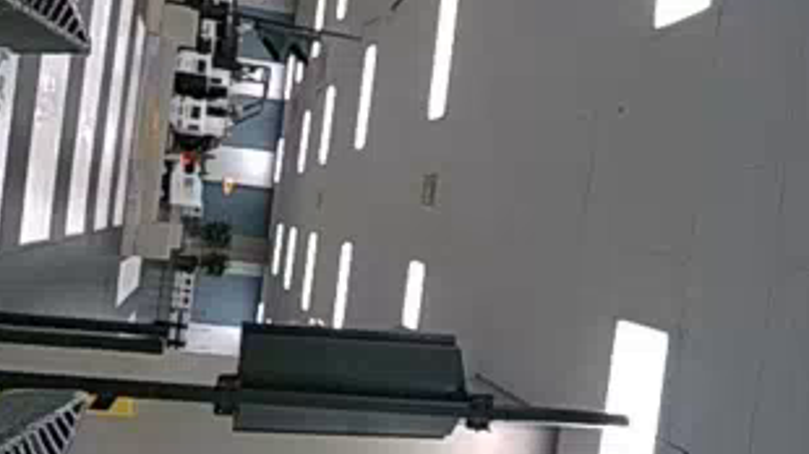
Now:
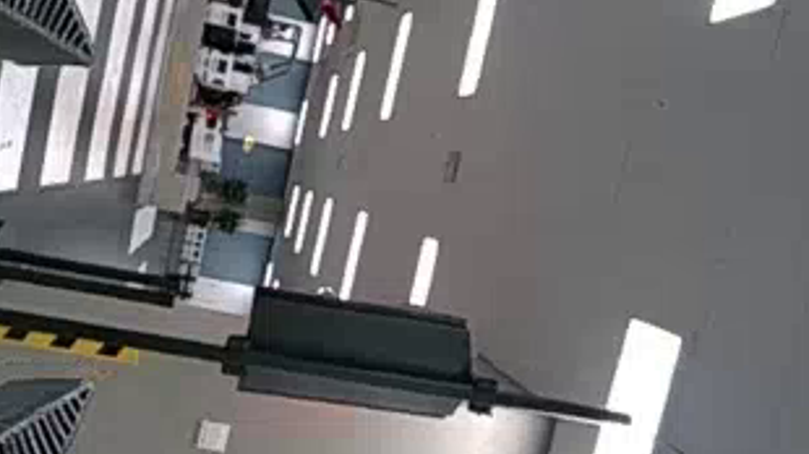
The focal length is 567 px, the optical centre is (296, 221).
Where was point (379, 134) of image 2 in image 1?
[355, 164]
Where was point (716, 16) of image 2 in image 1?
[659, 23]
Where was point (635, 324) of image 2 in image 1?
[622, 326]
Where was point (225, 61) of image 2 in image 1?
[198, 106]
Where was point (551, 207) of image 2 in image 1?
[529, 218]
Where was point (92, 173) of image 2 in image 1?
[72, 228]
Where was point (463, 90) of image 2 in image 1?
[432, 113]
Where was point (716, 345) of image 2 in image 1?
[702, 338]
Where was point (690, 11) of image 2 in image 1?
[635, 21]
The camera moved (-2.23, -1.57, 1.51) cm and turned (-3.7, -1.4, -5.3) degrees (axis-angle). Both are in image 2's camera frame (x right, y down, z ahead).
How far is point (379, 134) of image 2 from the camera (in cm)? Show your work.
In image 1: (355, 164)
Lens distortion: small
Corrected for the turn = (355, 164) rotated by (3.7, 1.4, 5.3) degrees = (376, 133)
Shift in x = 376 − 379 = -3 px, too small to triangulate
Depth by eye ≈ 663.2 cm
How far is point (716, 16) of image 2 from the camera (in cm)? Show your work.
In image 1: (659, 23)
Lens distortion: small
Corrected for the turn = (659, 23) rotated by (3.7, 1.4, 5.3) degrees = (707, 14)
Shift in x = 707 − 716 = -9 px, too small to triangulate
Depth by eye ≈ 210.6 cm
